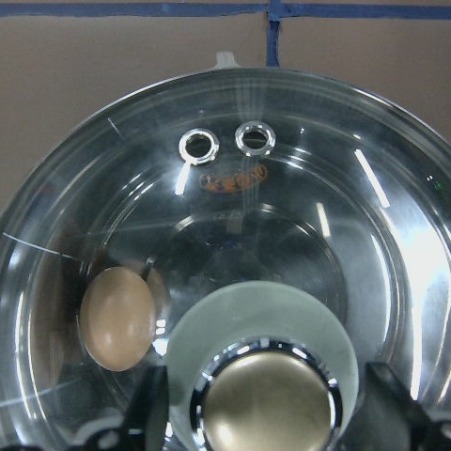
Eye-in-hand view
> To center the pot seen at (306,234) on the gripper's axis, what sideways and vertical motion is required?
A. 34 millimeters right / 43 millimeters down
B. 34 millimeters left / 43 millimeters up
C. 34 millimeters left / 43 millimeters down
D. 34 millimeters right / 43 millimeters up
D
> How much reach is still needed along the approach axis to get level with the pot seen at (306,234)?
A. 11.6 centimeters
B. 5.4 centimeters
A
